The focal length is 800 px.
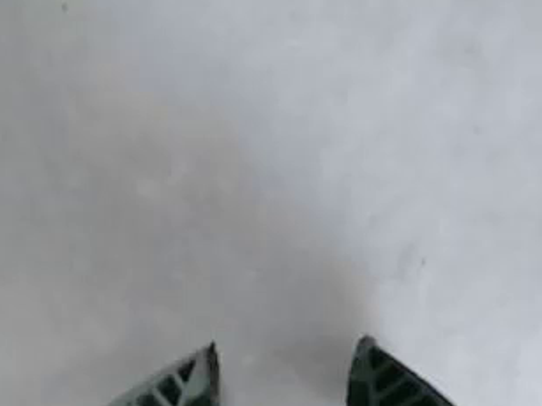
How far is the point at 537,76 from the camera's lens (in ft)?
0.419

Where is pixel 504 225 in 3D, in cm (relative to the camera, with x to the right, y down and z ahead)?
(3.7, 0.4, 12.8)

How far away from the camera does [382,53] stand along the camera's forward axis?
0.427 feet

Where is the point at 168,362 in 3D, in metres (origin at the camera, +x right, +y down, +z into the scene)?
(-0.017, 0.027, 0.134)

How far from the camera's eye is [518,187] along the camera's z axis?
0.128 meters

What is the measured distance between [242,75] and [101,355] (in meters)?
0.053

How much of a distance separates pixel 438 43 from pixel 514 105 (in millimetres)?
16

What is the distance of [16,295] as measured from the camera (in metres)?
0.136

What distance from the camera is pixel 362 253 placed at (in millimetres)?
131

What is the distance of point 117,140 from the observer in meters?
0.134

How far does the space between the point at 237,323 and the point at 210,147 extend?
0.098 ft

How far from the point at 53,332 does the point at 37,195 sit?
0.024m

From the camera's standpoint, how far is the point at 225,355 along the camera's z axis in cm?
13.3

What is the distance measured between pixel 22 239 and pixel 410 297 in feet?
0.218

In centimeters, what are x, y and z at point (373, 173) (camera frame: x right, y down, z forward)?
(1.7, -0.5, 13.0)

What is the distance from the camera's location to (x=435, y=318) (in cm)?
13.0

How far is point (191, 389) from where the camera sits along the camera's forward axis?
0.112 metres

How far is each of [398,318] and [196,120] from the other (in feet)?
0.153
